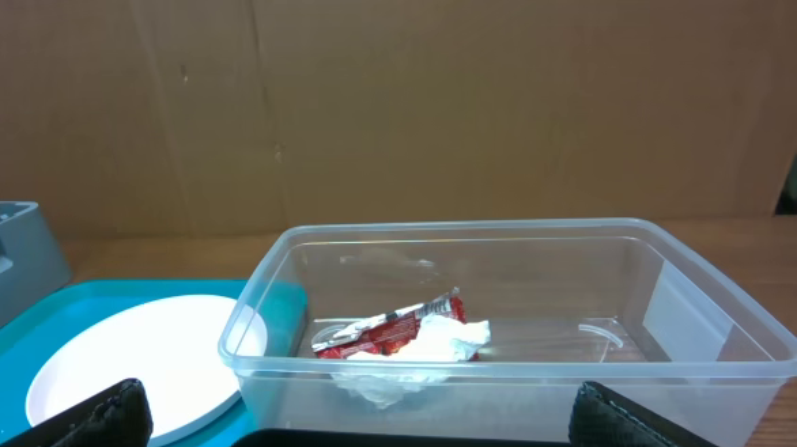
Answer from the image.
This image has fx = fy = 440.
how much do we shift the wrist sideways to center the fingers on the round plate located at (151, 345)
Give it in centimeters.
left by 19.5
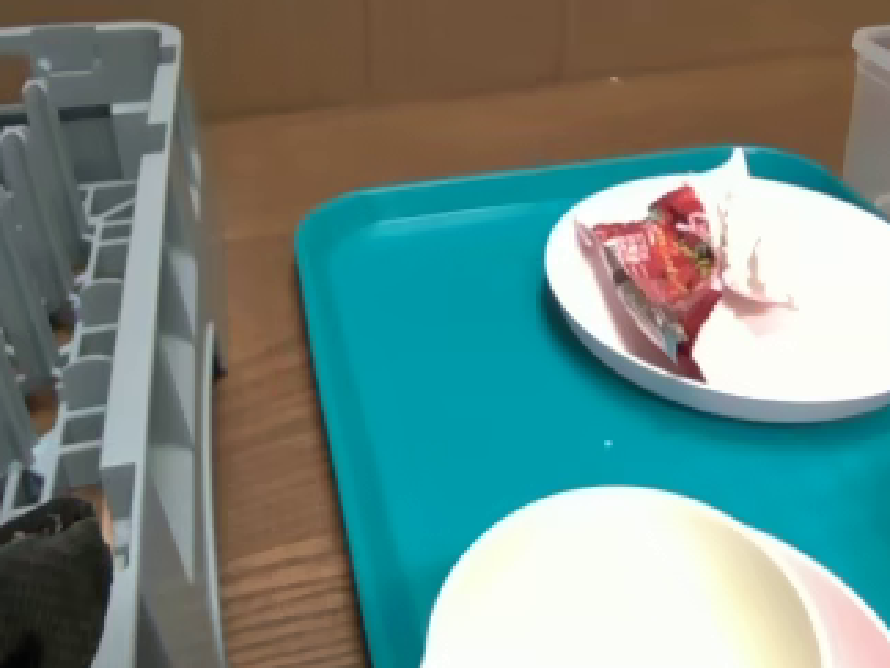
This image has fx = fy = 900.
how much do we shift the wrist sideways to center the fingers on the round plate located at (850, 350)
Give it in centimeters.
right by 13.4
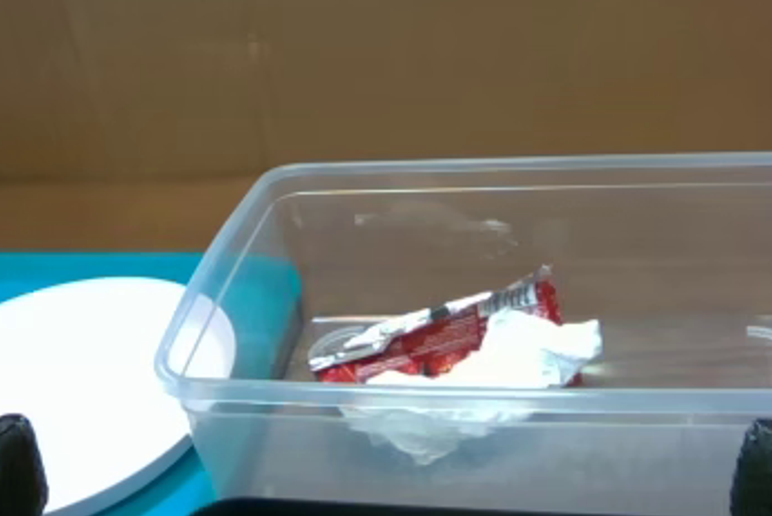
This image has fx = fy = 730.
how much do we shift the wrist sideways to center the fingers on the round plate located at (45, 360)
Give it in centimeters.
left by 19.5
